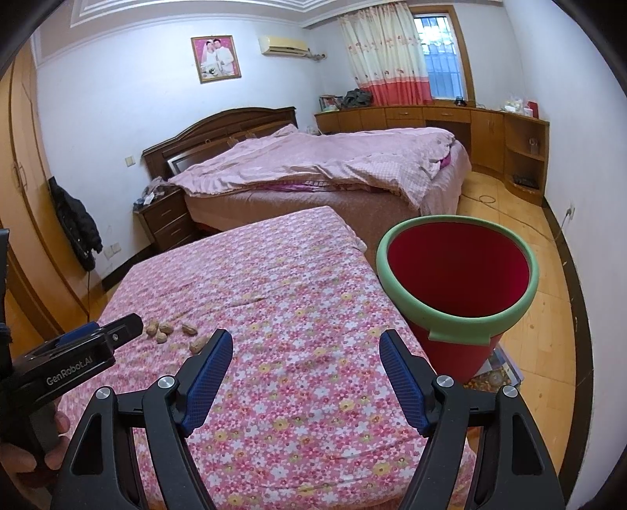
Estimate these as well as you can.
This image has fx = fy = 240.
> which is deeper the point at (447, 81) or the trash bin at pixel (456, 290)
the point at (447, 81)
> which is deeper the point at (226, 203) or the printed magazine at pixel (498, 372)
the point at (226, 203)
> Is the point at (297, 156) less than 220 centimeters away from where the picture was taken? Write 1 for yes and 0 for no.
1
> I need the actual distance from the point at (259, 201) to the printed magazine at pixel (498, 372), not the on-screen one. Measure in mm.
1215 millimeters
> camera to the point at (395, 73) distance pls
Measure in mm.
2282 millimeters
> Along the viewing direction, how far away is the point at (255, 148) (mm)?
2155 millimeters
